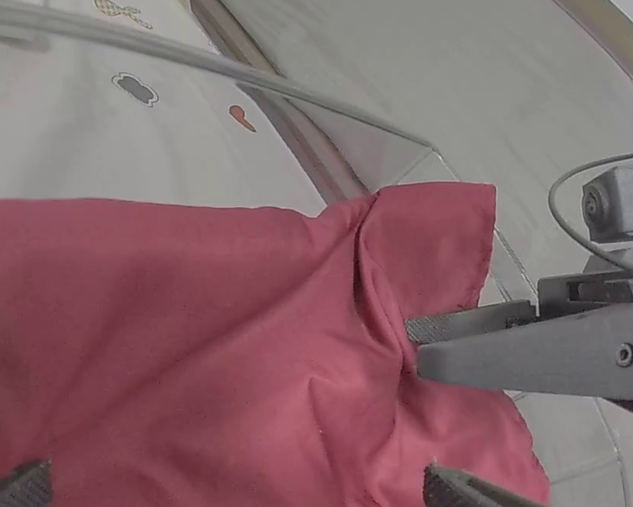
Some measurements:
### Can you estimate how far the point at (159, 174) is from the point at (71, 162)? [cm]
approx. 7.1 centimetres

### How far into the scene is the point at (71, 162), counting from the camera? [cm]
approx. 21.6 centimetres

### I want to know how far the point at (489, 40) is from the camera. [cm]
approx. 39.6 centimetres

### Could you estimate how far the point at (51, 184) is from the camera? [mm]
approx. 194 millimetres

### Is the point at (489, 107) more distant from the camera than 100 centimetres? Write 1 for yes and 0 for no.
0

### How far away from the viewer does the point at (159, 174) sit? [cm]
approx. 27.7 centimetres

